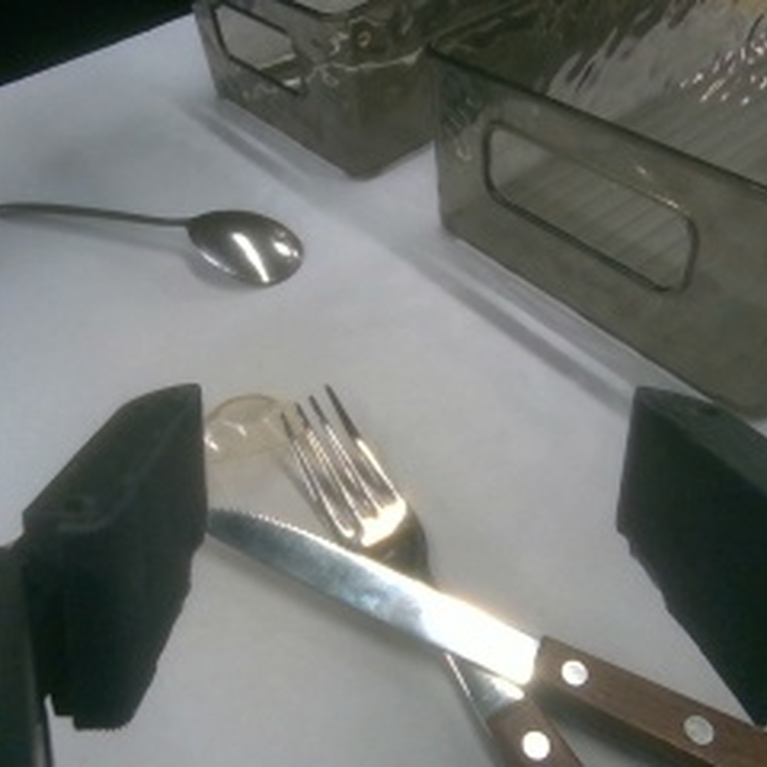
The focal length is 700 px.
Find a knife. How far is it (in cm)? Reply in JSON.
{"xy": [669, 723], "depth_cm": 15.1}
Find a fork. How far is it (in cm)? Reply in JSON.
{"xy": [362, 506], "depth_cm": 21.1}
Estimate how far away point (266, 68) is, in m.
0.350
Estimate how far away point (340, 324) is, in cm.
26.8
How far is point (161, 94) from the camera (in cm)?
42.2
